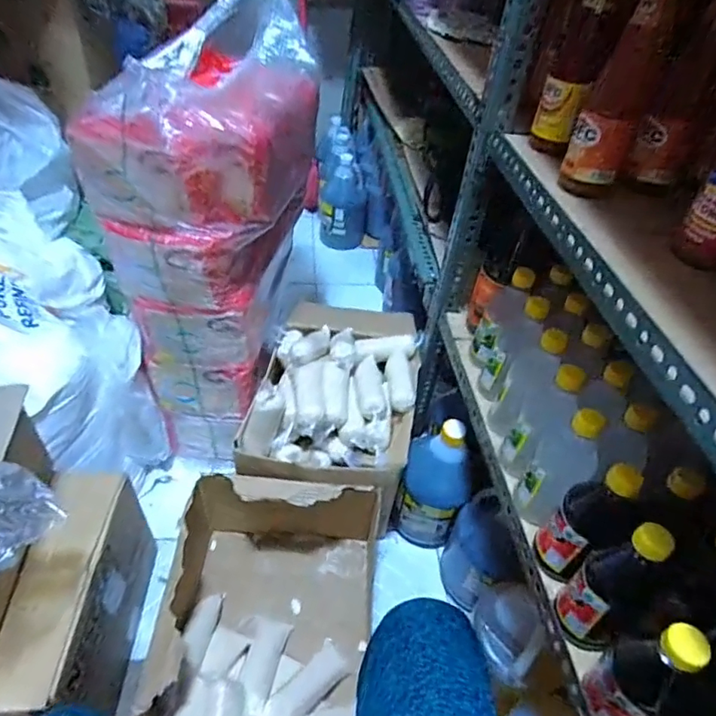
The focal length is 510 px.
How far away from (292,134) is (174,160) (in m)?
0.27

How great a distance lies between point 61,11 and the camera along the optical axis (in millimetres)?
1206

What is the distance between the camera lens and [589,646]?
50.1 centimetres

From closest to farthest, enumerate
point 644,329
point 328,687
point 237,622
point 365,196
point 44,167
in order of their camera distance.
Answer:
point 644,329
point 328,687
point 237,622
point 44,167
point 365,196

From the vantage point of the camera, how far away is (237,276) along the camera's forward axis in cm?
84.2

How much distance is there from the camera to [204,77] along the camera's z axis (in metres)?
0.88

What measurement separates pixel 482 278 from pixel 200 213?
43.9 cm

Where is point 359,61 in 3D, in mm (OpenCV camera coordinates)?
(7, -1035, 1770)

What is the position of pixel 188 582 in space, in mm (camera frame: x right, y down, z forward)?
(-296, 393, 885)

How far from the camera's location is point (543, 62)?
613 millimetres

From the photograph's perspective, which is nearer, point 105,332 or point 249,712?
point 249,712

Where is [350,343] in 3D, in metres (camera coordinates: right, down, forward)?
(-0.016, -0.029, 1.014)

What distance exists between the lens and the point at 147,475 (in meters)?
1.02

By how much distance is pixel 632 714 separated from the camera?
0.41 meters

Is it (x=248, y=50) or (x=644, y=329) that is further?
(x=248, y=50)

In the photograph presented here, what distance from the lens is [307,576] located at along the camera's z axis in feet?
3.08

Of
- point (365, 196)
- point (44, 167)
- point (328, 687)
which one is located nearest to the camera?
point (328, 687)

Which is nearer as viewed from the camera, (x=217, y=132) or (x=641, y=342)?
(x=641, y=342)

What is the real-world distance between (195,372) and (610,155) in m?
0.72

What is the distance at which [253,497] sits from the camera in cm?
80.7

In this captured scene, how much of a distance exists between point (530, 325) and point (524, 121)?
0.871 feet

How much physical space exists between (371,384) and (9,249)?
744mm

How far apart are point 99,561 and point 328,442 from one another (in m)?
0.37
